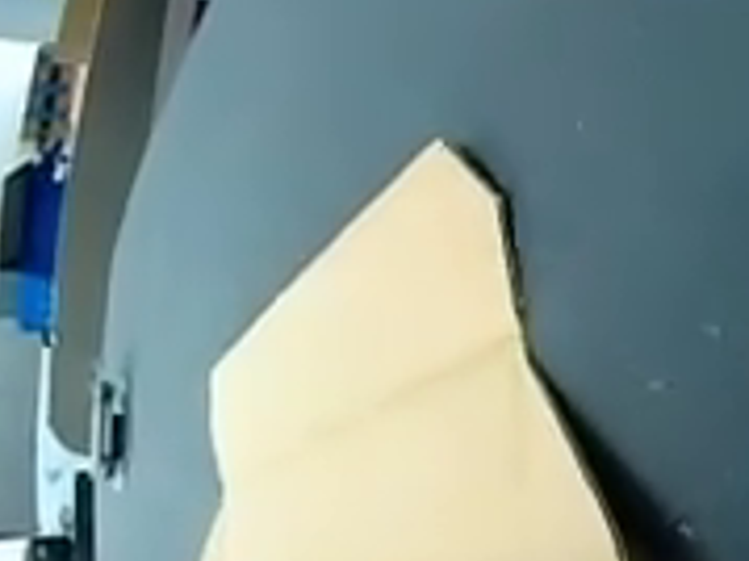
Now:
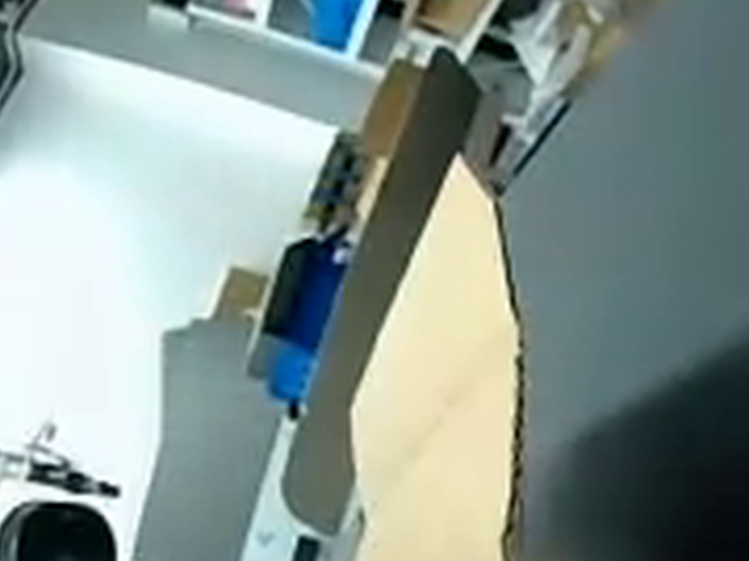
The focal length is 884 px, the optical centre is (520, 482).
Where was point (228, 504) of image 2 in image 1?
[9, 451]
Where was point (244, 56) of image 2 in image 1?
out of view
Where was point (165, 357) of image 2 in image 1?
out of view
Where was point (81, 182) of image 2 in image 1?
out of view
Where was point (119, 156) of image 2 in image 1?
out of view
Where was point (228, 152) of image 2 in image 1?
out of view
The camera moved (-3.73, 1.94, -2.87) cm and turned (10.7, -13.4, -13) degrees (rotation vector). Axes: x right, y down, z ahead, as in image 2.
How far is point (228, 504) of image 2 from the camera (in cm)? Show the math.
Same point in image 1: (9, 451)
Lens distortion: too large to triangulate
Estimated depth ≈ 308.0 cm
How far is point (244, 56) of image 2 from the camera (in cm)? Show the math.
Same point in image 1: out of view, so can't triangulate
Estimated depth ≈ 331.9 cm
